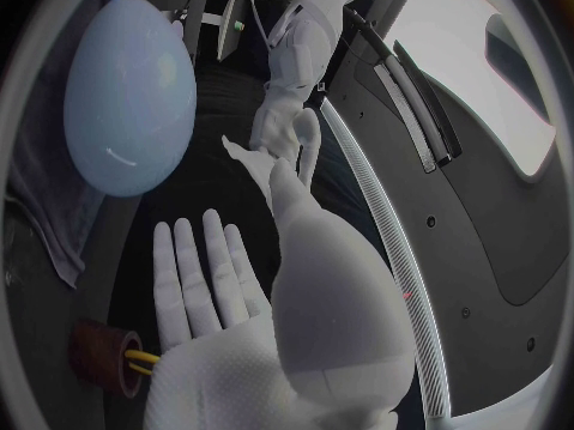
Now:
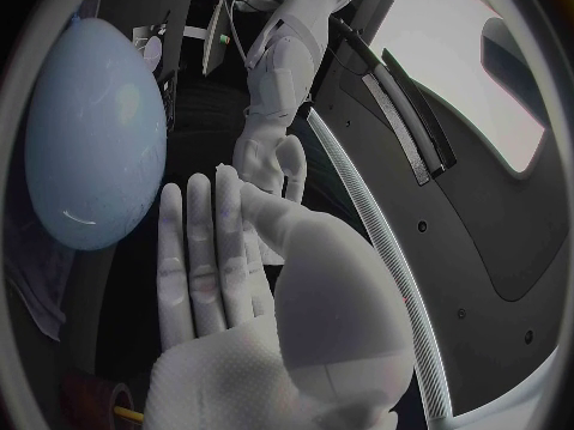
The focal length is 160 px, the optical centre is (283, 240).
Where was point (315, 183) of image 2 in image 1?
[326, 172]
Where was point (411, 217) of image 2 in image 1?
[420, 211]
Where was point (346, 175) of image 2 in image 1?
[357, 165]
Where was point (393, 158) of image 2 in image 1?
[404, 151]
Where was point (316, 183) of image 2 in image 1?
[327, 172]
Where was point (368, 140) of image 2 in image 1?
[380, 132]
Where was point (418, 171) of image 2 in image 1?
[426, 160]
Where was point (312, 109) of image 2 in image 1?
[325, 99]
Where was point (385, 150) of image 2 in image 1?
[396, 142]
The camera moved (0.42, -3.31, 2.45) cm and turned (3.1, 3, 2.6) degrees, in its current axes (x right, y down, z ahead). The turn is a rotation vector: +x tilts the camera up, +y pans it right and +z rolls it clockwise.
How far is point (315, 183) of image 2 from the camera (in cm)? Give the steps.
Same point in image 1: (326, 172)
Lens distortion: too large to triangulate
Depth by eye ~ 146.1 cm
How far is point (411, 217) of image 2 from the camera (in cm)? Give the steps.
Same point in image 1: (420, 211)
Lens distortion: too large to triangulate
Depth by eye ~ 115.7 cm
